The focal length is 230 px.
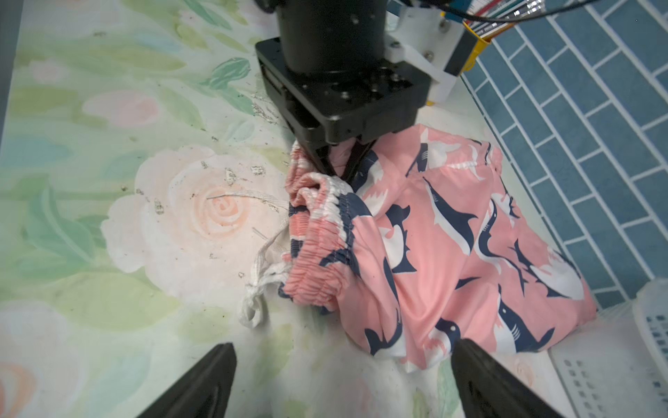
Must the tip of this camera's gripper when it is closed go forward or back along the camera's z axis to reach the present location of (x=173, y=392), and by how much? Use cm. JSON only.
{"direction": "back", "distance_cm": 2.2}

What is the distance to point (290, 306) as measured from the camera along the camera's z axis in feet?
0.60

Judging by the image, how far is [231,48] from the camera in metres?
0.27

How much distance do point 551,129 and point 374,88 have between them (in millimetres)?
555

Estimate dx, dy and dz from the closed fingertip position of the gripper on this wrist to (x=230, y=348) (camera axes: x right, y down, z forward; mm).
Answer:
(-46, 3, 5)

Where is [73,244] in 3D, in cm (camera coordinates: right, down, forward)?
(-15.7, 1.6, 14.1)

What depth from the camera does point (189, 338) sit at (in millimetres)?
147

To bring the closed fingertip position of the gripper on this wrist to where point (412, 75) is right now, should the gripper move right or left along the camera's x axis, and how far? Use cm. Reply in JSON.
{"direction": "right", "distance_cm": 4.2}

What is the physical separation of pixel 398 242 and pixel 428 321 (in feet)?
0.22

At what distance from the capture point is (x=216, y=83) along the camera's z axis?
237 millimetres

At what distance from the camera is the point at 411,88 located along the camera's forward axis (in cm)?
12.9

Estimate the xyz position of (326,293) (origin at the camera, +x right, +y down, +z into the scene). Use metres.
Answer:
(-0.005, 0.043, 0.138)

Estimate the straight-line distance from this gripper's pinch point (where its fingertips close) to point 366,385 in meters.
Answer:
0.12

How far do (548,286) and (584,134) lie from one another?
339 mm

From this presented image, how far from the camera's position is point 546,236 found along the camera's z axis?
466 millimetres

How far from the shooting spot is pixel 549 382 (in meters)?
0.28

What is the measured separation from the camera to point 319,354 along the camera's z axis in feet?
0.58

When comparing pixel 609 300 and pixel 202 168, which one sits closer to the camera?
pixel 202 168

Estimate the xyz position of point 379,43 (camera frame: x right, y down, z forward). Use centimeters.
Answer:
(2.4, -8.6, 12.5)

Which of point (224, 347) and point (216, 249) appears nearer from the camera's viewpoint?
point (224, 347)

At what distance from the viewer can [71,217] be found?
14.5 cm

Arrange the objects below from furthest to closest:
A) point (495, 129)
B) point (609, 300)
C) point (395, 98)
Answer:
point (495, 129) → point (609, 300) → point (395, 98)

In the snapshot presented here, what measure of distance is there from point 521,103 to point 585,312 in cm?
40.9

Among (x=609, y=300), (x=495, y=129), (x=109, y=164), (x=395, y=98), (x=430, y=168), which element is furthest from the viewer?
(x=495, y=129)

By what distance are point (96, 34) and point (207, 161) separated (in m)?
0.14

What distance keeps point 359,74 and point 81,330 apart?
0.20m

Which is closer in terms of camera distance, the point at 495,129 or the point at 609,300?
the point at 609,300
